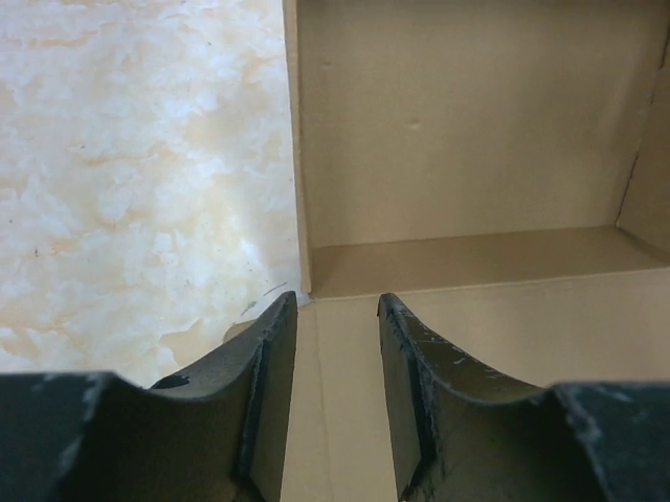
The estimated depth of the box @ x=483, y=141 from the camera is 289 millimetres.
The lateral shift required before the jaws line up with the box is 99 millimetres right.
